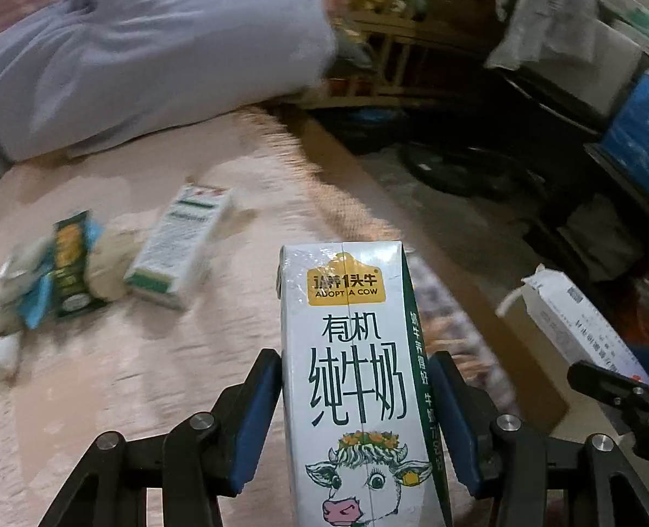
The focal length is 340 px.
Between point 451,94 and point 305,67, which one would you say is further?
point 451,94

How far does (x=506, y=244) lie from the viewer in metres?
1.019

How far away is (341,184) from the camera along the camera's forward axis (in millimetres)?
351

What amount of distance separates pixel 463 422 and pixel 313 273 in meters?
0.069

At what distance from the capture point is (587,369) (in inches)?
5.05

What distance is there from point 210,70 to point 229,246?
18.8 centimetres

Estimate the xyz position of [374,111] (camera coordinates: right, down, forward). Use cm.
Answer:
(16.9, -55.0, 111.1)

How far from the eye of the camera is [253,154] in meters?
0.334

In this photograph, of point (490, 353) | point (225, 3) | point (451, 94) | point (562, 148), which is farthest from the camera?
point (451, 94)

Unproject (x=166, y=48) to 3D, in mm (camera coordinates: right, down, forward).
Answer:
(-158, -208, 250)

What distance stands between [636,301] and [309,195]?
105.0 cm

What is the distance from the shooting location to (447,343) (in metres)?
0.216

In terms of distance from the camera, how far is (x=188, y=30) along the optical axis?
0.251 m

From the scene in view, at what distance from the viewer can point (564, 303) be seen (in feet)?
0.513

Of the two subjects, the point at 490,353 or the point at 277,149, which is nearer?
the point at 490,353

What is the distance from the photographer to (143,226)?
0.945 feet

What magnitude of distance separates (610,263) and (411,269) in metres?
0.957

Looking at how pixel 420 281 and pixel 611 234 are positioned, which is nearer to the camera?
pixel 420 281

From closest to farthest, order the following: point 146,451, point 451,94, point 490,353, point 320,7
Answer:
point 146,451, point 490,353, point 320,7, point 451,94

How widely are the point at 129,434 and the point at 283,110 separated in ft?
1.386

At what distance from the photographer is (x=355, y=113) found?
108.8 cm

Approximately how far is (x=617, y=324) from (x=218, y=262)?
1139 millimetres

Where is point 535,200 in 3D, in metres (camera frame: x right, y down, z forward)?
(0.899, -0.284, 1.225)
